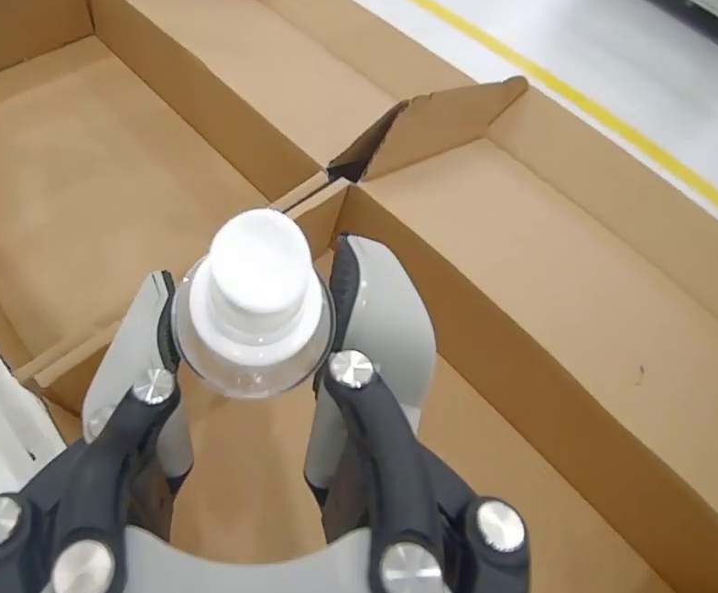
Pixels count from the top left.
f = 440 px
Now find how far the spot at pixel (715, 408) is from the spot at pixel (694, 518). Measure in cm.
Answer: Around 7.9 cm.
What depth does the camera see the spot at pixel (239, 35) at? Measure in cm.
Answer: Around 36.1 cm.
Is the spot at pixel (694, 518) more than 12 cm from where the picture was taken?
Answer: Yes.
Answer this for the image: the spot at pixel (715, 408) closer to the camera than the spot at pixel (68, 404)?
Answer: No.
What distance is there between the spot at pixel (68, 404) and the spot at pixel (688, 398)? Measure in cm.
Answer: Around 34.8 cm.
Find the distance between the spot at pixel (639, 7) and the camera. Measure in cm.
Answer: Around 208.0 cm.
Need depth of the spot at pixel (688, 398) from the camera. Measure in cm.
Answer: Around 28.7 cm.
